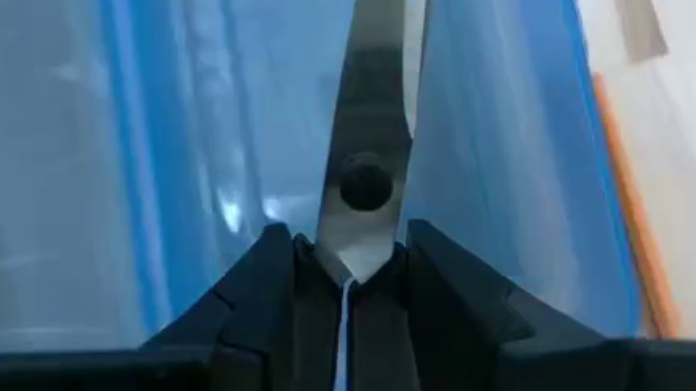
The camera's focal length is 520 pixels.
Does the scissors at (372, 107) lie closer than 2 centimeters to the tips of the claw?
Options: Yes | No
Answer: No
